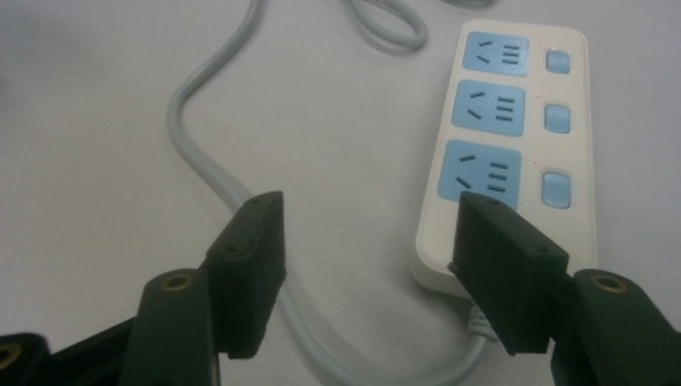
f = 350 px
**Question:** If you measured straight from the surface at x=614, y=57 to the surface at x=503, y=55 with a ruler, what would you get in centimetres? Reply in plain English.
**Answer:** Measured point to point, the surface at x=614, y=57 and the surface at x=503, y=55 are 9.5 centimeters apart.

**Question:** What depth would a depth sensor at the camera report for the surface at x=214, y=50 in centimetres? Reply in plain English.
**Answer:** The camera sees the surface at x=214, y=50 at a depth of 26.3 centimeters.

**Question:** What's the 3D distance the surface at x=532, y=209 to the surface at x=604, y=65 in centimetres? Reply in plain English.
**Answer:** Going straight from the surface at x=532, y=209 to the surface at x=604, y=65 covers 14.9 centimeters.

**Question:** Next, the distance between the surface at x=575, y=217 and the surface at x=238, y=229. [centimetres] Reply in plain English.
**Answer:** The real-world distance between the surface at x=575, y=217 and the surface at x=238, y=229 is approximately 13.9 centimeters.

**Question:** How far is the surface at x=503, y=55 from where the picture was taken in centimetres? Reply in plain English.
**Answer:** The depth at the surface at x=503, y=55 is 19.5 centimeters.

